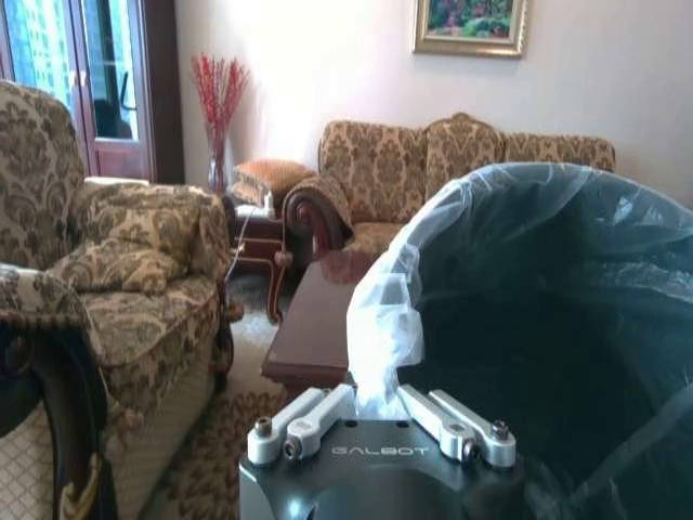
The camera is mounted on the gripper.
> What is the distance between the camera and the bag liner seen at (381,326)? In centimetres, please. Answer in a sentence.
Measured from the camera, the bag liner seen at (381,326) is 17 cm away.
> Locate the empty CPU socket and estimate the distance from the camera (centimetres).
I can't spot any empty CPU socket.
